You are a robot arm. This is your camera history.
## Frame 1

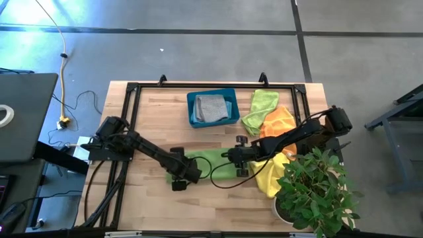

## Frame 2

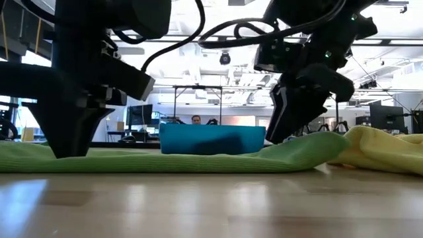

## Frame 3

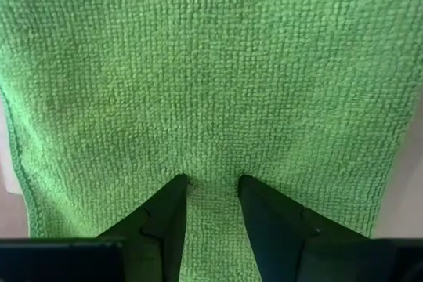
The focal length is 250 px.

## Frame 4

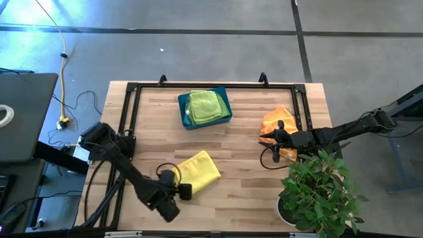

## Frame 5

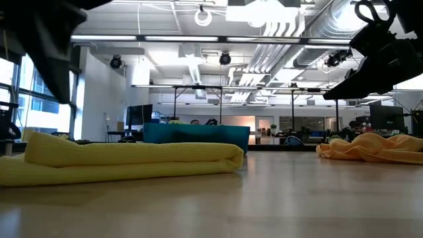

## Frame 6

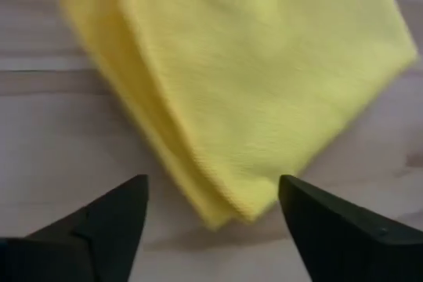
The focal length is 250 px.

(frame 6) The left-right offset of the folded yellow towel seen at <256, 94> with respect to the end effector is 2.6 centimetres right.
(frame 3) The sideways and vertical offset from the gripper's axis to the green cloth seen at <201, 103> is 0.8 centimetres left and 3.8 centimetres up.
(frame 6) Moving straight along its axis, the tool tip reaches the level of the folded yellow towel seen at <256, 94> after 5.6 centimetres.
